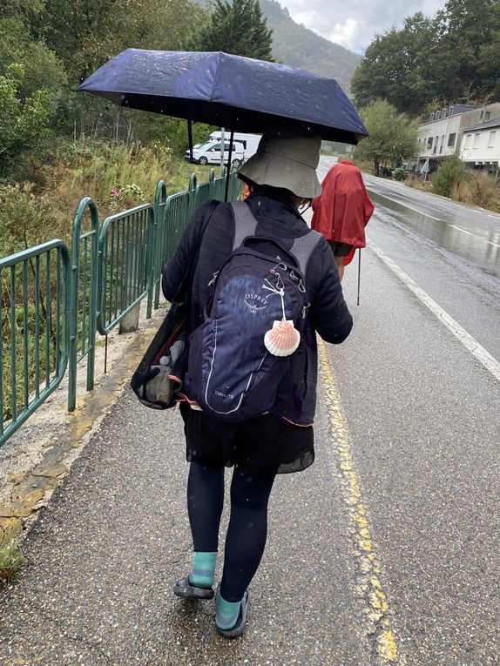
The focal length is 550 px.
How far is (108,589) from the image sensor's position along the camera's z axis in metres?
2.38

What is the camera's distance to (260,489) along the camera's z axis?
6.74 feet

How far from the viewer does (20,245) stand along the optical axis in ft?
27.7

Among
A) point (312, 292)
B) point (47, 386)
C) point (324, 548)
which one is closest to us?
point (312, 292)

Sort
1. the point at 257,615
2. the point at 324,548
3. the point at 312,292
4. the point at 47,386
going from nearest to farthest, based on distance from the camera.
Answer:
the point at 312,292, the point at 257,615, the point at 324,548, the point at 47,386

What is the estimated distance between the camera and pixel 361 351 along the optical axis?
575cm

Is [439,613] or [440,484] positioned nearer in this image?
[439,613]

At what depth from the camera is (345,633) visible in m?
2.28

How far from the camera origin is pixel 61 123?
55.1 feet

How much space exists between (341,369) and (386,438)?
1.34 meters

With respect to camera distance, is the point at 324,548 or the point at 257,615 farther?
the point at 324,548

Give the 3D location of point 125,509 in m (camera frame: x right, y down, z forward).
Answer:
(-0.66, 0.93, 2.91)

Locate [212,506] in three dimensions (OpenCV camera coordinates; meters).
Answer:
(-0.14, 0.68, 2.16)

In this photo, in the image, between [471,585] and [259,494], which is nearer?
[259,494]

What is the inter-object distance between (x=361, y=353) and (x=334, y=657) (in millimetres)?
3771

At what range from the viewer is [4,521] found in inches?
105

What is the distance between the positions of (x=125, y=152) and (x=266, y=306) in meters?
13.1

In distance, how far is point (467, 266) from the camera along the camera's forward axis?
439 inches

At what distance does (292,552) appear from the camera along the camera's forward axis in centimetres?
272

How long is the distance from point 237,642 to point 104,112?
19066 millimetres

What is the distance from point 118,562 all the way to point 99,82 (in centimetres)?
207

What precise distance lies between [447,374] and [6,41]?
18.7 m

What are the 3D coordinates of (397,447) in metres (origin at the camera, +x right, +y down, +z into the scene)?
(1.03, 0.80, 3.86)
